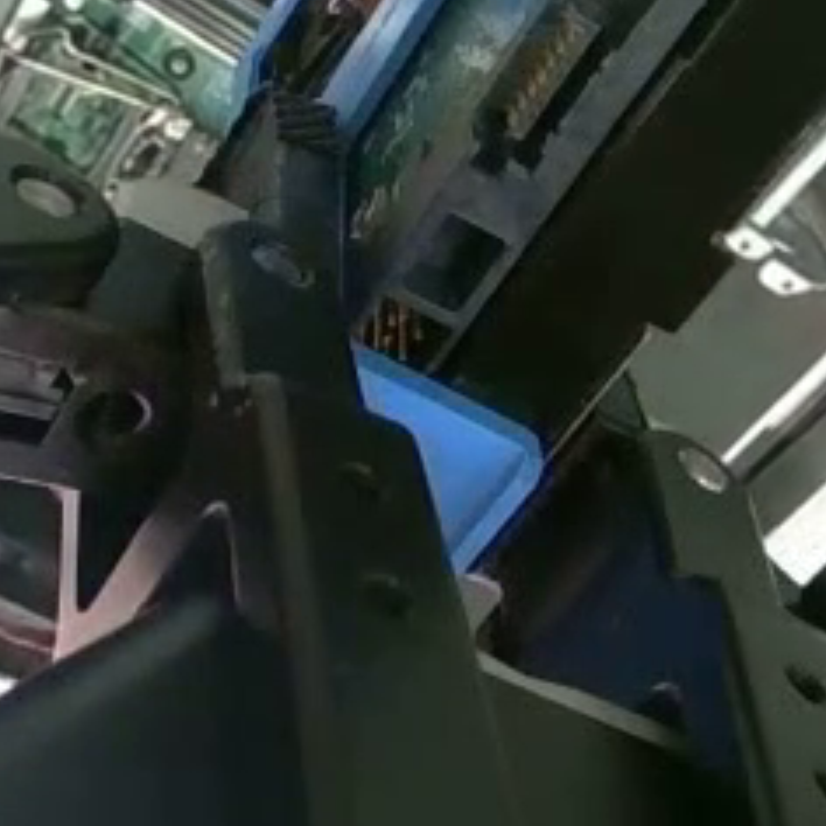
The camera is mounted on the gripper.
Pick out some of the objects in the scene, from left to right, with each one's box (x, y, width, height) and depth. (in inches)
1. green circuit board: [4, 77, 132, 98]; 20.0 in
2. blue drive bracket: [354, 350, 188, 220]; 4.9 in

